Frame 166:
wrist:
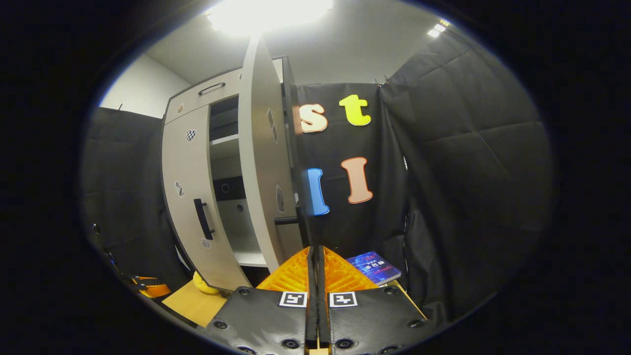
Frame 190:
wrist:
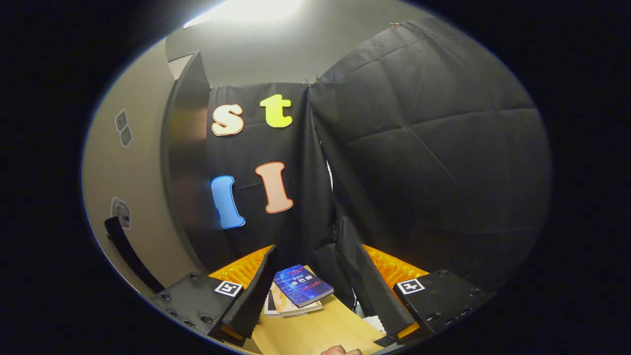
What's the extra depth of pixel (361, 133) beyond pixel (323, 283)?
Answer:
by 0.112 metres
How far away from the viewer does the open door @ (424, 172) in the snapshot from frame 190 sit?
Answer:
The camera is 0.405 metres from the open door @ (424, 172) in the snapshot from frame 190.
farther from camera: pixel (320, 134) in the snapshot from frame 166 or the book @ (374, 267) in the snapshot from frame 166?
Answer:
That's pixel (320, 134) in the snapshot from frame 166.
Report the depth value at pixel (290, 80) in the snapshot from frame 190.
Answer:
Approximately 0.952 metres.
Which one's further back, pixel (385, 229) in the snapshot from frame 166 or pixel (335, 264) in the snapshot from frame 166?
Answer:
The farther one is pixel (385, 229) in the snapshot from frame 166.
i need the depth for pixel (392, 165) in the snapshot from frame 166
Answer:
That's 0.918 metres.
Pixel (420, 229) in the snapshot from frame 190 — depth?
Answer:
0.441 metres.
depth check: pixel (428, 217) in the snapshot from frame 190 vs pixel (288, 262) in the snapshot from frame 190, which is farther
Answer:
Farther: pixel (288, 262) in the snapshot from frame 190
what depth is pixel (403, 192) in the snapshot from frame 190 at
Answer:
Roughly 0.488 metres from the viewpoint.
